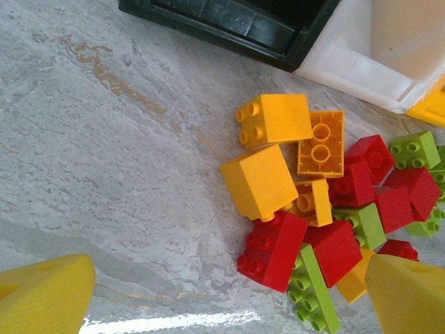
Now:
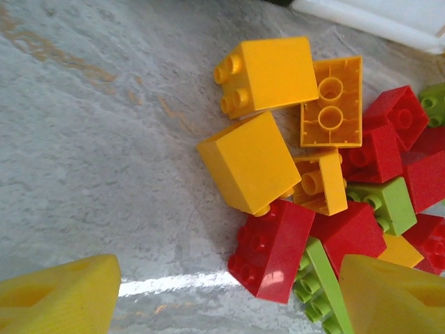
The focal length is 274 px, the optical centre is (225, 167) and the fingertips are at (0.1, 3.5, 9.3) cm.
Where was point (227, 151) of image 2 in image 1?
[246, 169]
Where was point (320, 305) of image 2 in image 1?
[310, 301]
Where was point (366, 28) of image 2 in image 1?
[347, 91]
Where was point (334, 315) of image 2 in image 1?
[321, 310]
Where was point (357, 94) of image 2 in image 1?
[340, 138]
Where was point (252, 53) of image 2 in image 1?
[267, 103]
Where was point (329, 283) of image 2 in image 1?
[318, 282]
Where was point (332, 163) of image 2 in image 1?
[321, 186]
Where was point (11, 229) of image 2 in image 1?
[80, 215]
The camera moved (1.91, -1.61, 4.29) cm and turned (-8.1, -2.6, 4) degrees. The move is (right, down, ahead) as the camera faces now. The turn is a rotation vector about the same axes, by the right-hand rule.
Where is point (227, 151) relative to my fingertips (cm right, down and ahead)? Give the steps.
In image 1: (246, 169)
Lens distortion: small
With the camera's turn undone = (246, 169) rotated by (8.1, 2.6, -4) degrees = (258, 128)
Disparity in x = 258 - 227 = 31 px
Pixels from centre = 258 - 225 = 33 px
Depth = (focal length * move right - pixels from centre * move ahead) / disparity = (274 * 1.91 - 33 * 4.29) / 31 = (523.34 - 141.57) / 31 = 381.77 / 31 = 12.3 cm
Right of the camera = (x - centre x) * depth / focal length = (227 - 225) * 12.3 / 274 = 0.1 cm
Down from the camera = (y - centre y) * depth / focal length = (151 - 167) * 12.3 / 274 = -0.7 cm
From the fingertips = (right, down, depth) - fingertips = (0.1, -0.7, 12.3) - (0.1, 3.5, 9.3) = (0.0, -4.2, 3.0) cm
Would closing now pinch that exact spot? no
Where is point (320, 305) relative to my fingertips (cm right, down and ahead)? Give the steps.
In image 1: (310, 301)
Lens distortion: small
With the camera's turn undone = (310, 301) rotated by (8.1, 2.6, -4) degrees = (326, 251)
Disparity in y = 251 - 305 = -54 px
Pixels from centre = 251 - 167 = 84 px
Depth = (focal length * move down - pixels from centre * move ahead) / disparity = (274 * (-1.61) - 84 * 4.29) / (-54) = (-441.14 - 360.36) / (-54) = -801.5 / (-54) = 14.8 cm
Right of the camera ≈ 5.2 cm
Down from the camera ≈ 7.6 cm
From the fingertips = (right, down, depth) - fingertips = (5.2, 7.6, 14.8) - (0.1, 3.5, 9.3) = (5.1, 4.1, 5.5) cm
Would closing now pinch that exact spot? no
